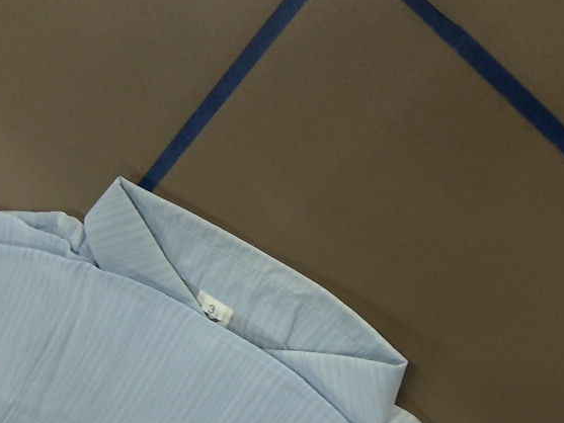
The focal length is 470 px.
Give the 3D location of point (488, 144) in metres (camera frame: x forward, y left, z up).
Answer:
(0.234, -0.104, 0.034)

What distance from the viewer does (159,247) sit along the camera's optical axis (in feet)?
0.952

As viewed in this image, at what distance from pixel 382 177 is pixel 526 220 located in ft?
0.248

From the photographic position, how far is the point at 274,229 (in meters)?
0.271

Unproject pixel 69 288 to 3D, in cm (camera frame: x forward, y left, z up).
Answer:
(31.2, 14.0, -5.1)

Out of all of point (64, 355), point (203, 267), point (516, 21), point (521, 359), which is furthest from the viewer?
point (64, 355)

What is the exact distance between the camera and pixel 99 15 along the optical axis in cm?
27.8

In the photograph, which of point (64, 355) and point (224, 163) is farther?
point (64, 355)

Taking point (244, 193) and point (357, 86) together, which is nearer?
point (357, 86)

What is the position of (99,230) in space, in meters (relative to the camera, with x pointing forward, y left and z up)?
(0.297, 0.114, -0.012)

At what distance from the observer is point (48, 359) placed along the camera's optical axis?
1.070ft

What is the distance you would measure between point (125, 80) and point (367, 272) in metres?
0.180

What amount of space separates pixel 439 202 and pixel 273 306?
0.111 metres

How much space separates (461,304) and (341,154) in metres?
0.104

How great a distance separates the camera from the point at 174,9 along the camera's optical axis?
0.875 ft

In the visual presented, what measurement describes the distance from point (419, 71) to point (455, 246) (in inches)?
3.66

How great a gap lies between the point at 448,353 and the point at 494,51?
0.160 m

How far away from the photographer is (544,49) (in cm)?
22.2

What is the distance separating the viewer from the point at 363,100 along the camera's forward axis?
0.248 meters

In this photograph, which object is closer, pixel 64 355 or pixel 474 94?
pixel 474 94

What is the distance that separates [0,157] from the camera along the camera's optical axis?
0.313 m

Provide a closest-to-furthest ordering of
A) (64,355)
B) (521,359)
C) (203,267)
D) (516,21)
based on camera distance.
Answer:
(516,21)
(521,359)
(203,267)
(64,355)

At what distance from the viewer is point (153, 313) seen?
29.8cm
